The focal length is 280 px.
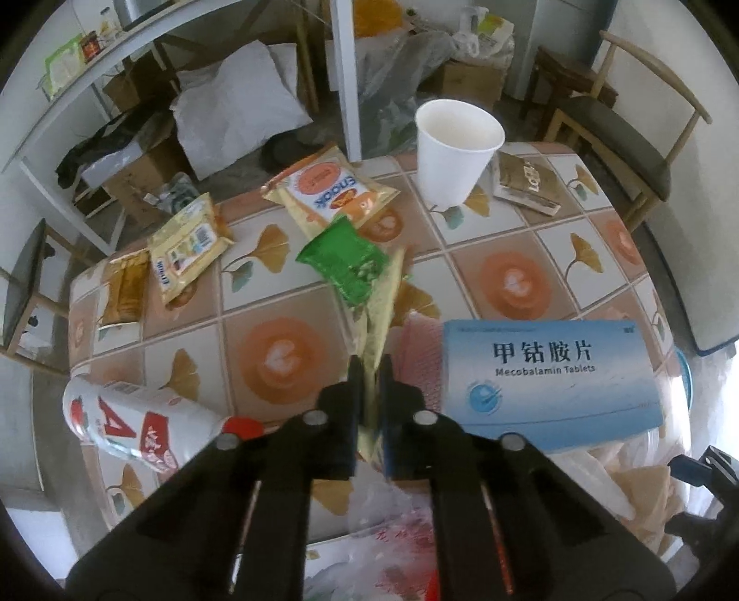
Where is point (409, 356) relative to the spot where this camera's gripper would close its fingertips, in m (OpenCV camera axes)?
(0.027, 0.009, 0.066)

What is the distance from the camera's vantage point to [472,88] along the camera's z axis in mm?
970

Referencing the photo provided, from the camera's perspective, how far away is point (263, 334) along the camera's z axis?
21.0cm

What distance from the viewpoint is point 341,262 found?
20.7cm

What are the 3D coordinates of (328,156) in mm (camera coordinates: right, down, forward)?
(-43, -137, 257)

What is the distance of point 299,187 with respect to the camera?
0.245 metres

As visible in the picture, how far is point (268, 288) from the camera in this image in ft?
0.744

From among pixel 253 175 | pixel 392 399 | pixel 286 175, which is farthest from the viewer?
pixel 253 175

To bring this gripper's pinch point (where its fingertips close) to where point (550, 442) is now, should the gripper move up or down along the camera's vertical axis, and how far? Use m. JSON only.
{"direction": "down", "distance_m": 0.035}

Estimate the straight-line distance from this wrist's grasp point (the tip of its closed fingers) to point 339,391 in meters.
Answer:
0.038

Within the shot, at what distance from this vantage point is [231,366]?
199 millimetres

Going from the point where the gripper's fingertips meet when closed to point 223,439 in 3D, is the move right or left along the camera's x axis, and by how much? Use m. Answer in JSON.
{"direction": "left", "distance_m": 0.043}

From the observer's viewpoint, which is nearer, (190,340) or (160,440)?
(160,440)

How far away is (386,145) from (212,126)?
683mm

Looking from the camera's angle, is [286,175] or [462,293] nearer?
[462,293]

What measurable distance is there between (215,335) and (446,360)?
0.184m

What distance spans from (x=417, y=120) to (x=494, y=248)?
0.424 ft

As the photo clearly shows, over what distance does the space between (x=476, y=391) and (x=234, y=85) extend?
1217 millimetres

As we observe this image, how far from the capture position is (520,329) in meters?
0.135

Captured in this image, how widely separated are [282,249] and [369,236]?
78mm

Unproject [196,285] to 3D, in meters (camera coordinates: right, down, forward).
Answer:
(-0.165, -0.007, 0.230)

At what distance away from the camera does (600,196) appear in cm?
27.4

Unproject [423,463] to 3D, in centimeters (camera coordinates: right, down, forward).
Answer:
(1.4, 4.5, 6.5)

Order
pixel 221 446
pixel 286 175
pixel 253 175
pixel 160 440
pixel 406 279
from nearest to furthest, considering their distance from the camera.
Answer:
pixel 221 446 → pixel 160 440 → pixel 406 279 → pixel 286 175 → pixel 253 175

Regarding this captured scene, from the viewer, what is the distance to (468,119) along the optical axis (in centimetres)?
19.9

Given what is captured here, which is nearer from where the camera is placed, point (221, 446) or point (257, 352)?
point (221, 446)

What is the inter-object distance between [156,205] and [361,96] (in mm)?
965
